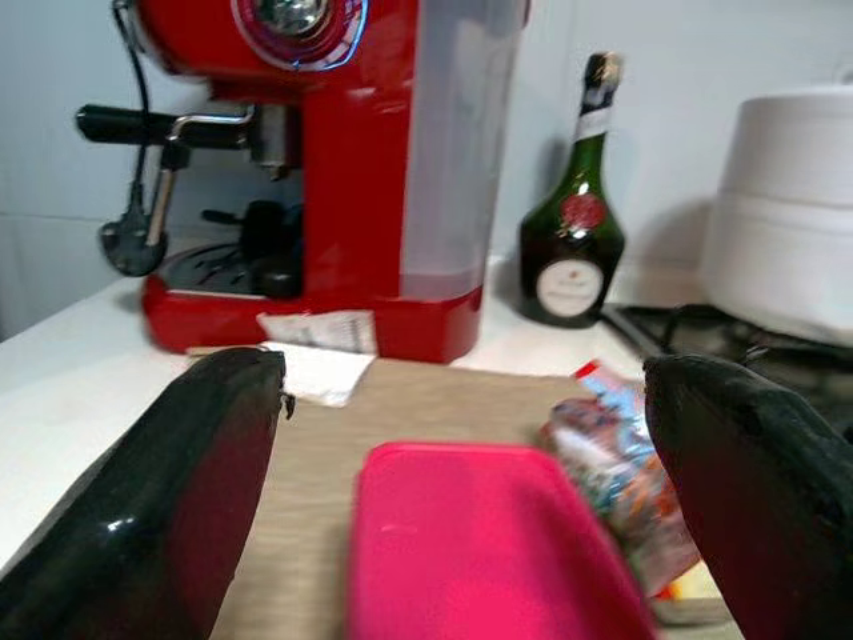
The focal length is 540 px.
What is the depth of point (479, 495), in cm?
15.0
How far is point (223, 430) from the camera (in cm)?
7.0
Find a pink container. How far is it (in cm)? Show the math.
Pixel: (477, 543)
Endpoints: (352, 542), (609, 542)
Span in pixels = 609 - 352 = 257 px
Physical span: about 6.5 cm
Distance = focal length * physical span / span in pixels = 540 * 6.5 / 257 = 13.7 cm
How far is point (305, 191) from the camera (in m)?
0.350
